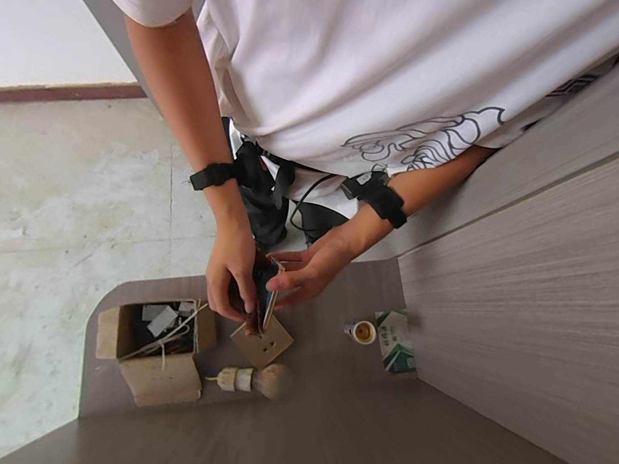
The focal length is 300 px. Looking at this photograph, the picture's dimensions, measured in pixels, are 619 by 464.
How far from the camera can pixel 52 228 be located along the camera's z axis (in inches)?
58.21

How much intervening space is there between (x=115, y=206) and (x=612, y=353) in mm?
1786

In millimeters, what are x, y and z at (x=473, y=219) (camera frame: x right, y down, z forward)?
(216, -16, 391)

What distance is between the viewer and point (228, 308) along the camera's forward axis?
0.40 m

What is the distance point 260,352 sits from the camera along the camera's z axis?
0.56m

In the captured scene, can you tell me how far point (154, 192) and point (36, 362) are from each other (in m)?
0.93

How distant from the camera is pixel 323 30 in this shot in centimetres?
24.7

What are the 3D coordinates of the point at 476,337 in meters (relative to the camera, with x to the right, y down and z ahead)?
(0.220, 0.139, 0.391)

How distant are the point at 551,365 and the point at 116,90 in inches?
83.82

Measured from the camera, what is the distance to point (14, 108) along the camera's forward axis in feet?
5.34

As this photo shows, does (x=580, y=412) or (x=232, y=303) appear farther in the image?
(x=232, y=303)

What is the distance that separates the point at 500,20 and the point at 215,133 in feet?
1.01

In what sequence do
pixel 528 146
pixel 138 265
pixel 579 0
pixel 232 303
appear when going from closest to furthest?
1. pixel 579 0
2. pixel 528 146
3. pixel 232 303
4. pixel 138 265

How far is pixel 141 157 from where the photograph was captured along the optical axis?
1.59 metres

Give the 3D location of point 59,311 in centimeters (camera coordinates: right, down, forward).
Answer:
(-117.4, 37.2, 139.2)

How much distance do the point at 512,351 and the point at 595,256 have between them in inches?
5.85

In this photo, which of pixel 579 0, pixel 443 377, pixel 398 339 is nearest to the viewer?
pixel 579 0

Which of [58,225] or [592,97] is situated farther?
[58,225]

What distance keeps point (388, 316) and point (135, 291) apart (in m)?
0.52

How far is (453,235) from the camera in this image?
17.03 inches

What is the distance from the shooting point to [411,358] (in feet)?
1.96

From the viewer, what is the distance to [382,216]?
40.2 cm

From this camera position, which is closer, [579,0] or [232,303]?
[579,0]
